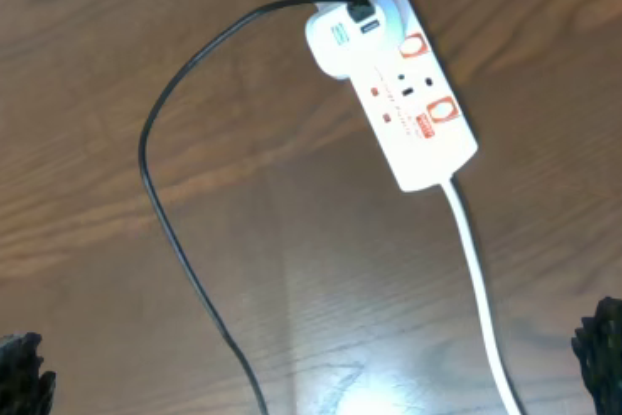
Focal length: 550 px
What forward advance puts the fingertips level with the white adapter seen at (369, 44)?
31.6 centimeters
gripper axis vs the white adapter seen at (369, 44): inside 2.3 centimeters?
no
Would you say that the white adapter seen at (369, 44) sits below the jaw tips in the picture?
no
